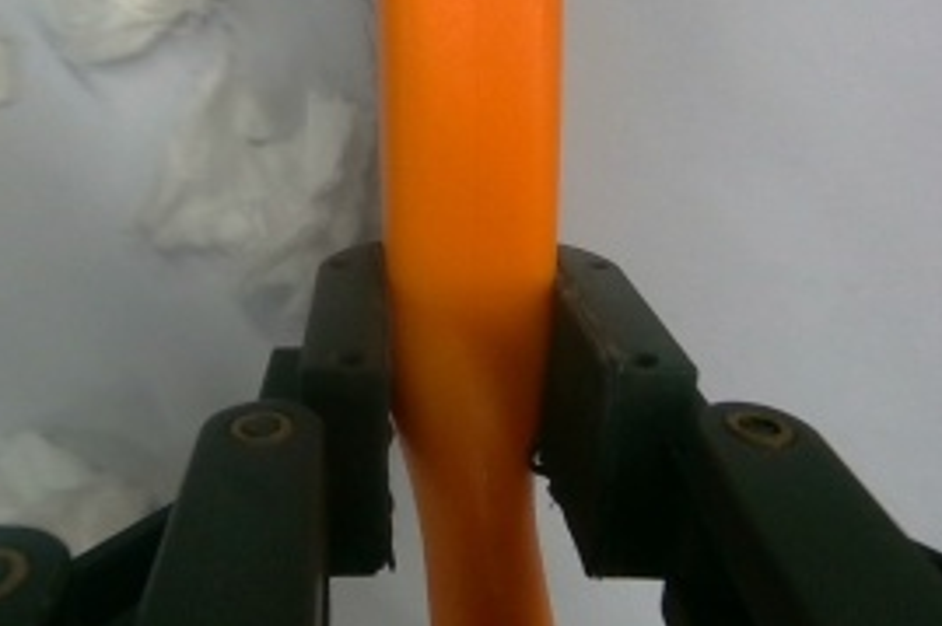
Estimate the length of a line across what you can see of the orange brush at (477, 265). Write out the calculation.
True size ≈ 2.1 cm
Edges: (386, 265), (555, 265)
Apparent size = 555 - 386 = 169 px
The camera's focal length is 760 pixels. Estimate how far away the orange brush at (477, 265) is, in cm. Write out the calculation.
Distance = focal length × true size / apparent size = 760 × 2.1 / 169 = 9.4 cm
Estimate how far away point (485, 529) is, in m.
0.096
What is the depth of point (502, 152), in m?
0.089
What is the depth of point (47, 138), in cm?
16.1
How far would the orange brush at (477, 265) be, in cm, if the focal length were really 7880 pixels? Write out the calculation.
Distance = focal length × true size / apparent size = 7880 × 2.1 / 169 = 97.9 cm
